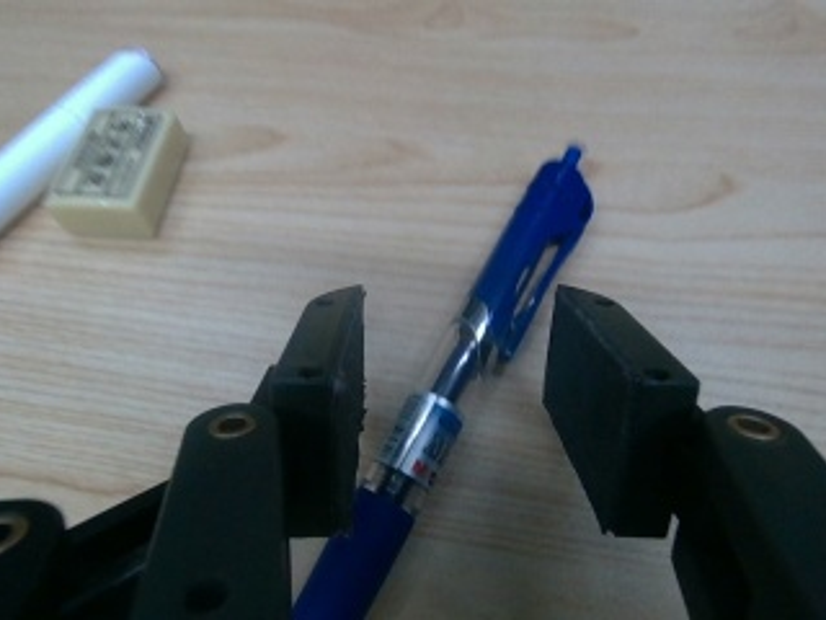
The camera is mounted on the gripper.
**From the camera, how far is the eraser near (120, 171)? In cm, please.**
13.1 cm

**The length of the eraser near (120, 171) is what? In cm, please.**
3.5 cm

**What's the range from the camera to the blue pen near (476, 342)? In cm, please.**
11.3 cm

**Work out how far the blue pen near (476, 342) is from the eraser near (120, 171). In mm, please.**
92 mm

